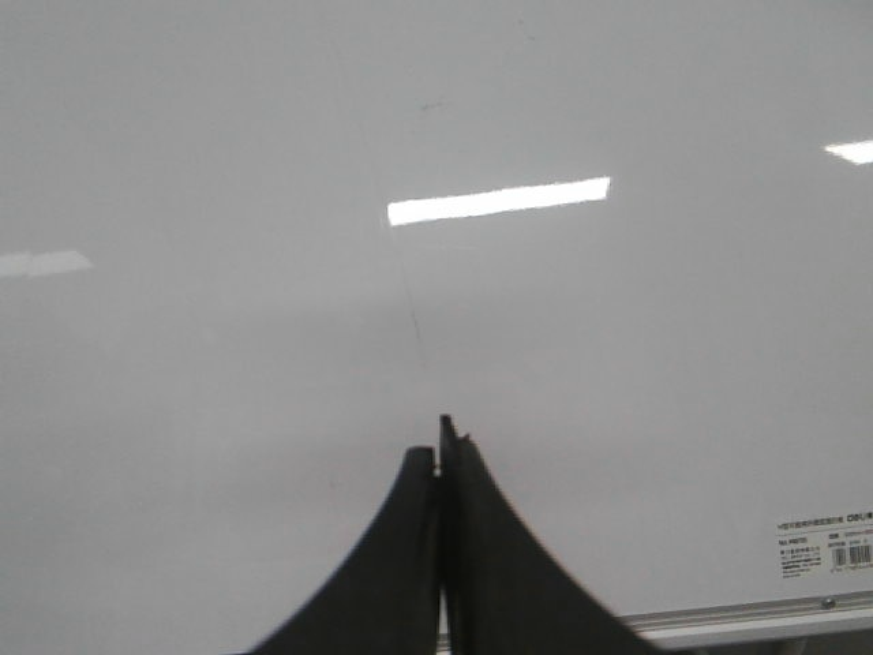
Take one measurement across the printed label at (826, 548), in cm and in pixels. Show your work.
True span ≈ 2.7 cm
Opposite edges: (823, 517), (830, 573)
Apparent span = √((830 − 823)² + (573 − 517)²) = 56 px
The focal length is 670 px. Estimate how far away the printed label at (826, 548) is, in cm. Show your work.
Depth = focal length × true span / apparent span = 670 × 2.7 / 56 = 32.3 cm
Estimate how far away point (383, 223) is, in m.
0.307
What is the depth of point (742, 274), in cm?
30.3
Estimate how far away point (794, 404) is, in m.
0.307
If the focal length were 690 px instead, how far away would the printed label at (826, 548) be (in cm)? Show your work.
Depth = focal length × true span / apparent span = 690 × 2.7 / 56 = 33.3 cm
